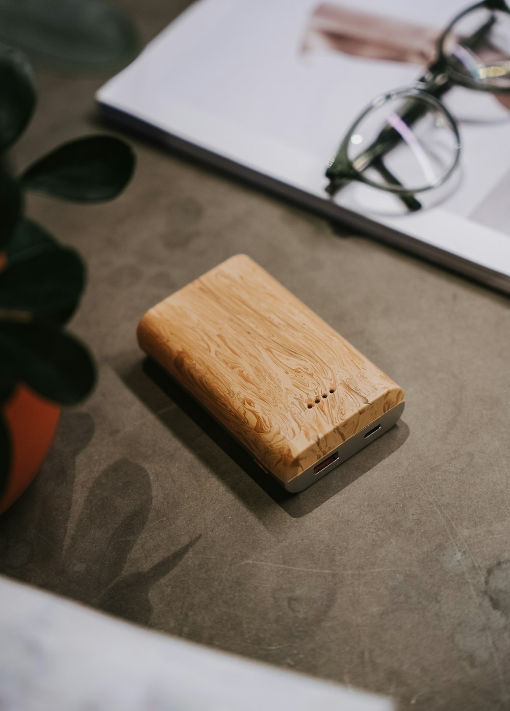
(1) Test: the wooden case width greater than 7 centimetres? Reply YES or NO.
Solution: NO
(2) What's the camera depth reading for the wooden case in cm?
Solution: 35.6
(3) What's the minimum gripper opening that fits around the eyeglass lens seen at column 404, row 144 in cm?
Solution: 4.9
